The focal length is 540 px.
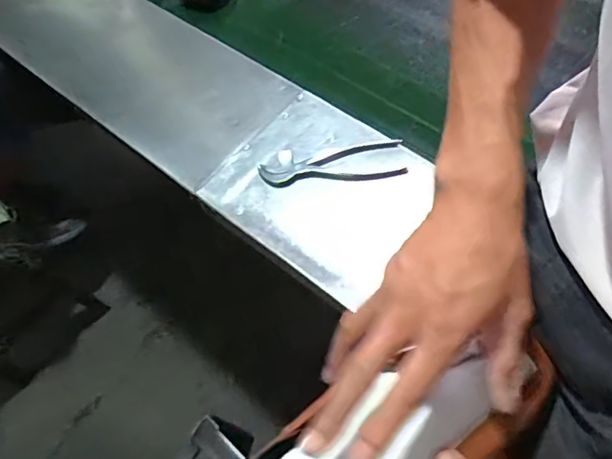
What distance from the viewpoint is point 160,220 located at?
4.837ft

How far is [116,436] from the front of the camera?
4.516 feet

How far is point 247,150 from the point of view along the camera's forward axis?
2.521 ft

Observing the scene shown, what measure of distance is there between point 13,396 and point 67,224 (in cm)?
40.8

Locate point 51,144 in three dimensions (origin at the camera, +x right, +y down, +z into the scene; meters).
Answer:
(-0.512, -0.182, 1.194)

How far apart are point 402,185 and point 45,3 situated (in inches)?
39.21

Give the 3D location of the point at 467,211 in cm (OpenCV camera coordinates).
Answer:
(10.3, -1.2, 33.6)

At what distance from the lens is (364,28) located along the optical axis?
0.895 meters

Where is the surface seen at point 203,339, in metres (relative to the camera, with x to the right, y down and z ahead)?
(-0.233, 0.255, 1.374)

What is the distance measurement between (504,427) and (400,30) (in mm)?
697

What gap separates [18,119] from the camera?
3.675ft

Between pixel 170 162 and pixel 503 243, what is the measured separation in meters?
0.558

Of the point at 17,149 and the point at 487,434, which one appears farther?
the point at 17,149

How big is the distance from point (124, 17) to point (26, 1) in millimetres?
195

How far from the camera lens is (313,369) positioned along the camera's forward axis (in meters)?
1.337

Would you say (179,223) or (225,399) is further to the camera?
(179,223)

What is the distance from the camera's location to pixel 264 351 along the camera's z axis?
4.501 ft

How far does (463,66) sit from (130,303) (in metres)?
1.271

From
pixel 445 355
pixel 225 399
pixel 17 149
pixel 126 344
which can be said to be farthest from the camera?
pixel 126 344

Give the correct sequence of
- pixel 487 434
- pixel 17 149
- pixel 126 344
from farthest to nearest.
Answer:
pixel 126 344, pixel 17 149, pixel 487 434

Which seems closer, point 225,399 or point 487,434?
point 487,434

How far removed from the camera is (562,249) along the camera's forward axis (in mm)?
376

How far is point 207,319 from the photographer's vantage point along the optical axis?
1412 millimetres
